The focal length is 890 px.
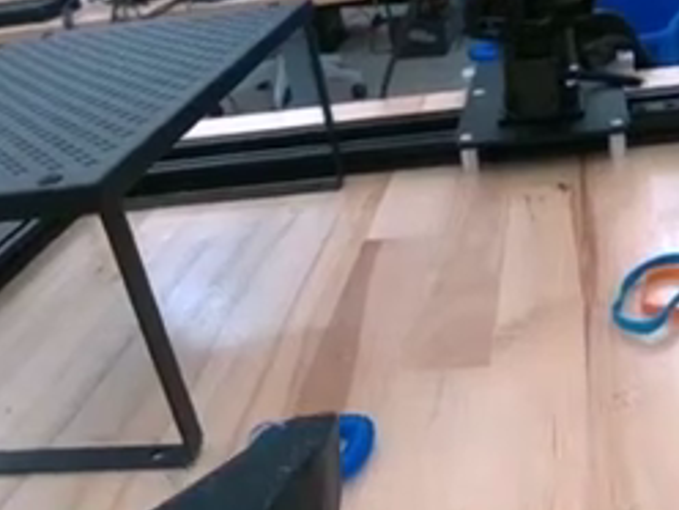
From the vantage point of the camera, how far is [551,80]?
24.67 inches

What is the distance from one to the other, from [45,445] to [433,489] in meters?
0.20

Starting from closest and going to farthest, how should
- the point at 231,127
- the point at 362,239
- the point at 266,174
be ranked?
the point at 362,239 < the point at 266,174 < the point at 231,127

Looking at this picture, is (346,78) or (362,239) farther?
(346,78)

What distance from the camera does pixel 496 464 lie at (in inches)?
14.03

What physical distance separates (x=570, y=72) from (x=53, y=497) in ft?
1.45

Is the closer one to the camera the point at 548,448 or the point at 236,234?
the point at 548,448

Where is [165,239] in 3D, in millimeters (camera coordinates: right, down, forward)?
(-121, -10, 653)

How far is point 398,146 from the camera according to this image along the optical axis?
2.216ft

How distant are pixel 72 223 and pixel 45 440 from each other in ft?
0.98

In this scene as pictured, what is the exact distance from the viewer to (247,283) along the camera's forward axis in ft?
1.84

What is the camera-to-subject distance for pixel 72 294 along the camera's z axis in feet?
1.98

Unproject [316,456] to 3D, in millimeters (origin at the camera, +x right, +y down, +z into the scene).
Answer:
(-2, 21, 93)

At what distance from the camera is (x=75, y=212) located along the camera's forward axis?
1.145ft

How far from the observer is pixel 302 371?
457 mm

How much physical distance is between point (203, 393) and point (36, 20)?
1.82 meters

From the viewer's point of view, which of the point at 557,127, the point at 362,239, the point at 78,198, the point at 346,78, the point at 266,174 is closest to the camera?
the point at 78,198

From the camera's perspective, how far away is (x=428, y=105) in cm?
75.6

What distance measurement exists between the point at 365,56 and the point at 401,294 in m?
2.88

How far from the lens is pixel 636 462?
338 millimetres

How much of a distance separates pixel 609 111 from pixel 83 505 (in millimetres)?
439

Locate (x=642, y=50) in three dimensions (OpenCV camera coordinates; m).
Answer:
(0.275, -0.185, 0.786)

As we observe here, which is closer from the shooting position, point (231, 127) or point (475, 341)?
point (475, 341)
